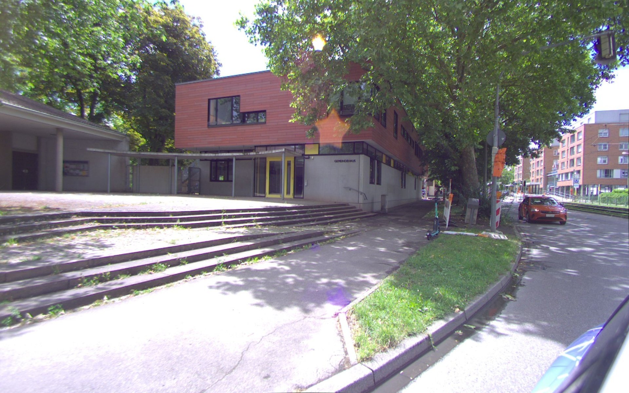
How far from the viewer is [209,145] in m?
21.8

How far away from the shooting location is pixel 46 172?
22911mm

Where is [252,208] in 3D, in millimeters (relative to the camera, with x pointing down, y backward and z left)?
(519, -11190, 1988)

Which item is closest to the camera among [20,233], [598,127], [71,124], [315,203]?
[20,233]

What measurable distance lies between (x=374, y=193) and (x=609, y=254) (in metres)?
12.9

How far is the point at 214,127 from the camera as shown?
2168 centimetres

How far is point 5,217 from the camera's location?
594cm

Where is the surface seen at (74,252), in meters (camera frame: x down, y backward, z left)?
(0.85, -4.84, 3.50)

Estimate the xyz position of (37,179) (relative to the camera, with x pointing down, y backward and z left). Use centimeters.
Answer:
(-86, -2211, 1856)

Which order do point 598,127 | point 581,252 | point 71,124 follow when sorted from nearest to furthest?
point 581,252, point 71,124, point 598,127

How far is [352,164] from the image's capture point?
18389 mm

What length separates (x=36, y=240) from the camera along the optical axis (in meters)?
5.51

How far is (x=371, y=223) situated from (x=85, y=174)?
69.4 feet

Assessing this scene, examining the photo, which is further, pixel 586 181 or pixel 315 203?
pixel 586 181

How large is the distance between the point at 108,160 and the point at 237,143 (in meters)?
8.28

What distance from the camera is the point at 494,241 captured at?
894 cm

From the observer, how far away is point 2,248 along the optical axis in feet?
15.9

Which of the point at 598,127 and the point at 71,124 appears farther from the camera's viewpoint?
the point at 598,127

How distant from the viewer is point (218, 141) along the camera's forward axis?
21553 millimetres

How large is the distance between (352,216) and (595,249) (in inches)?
331

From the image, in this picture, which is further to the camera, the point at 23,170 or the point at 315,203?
the point at 23,170

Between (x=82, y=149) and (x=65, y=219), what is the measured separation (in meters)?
19.9

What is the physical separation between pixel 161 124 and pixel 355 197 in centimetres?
1572
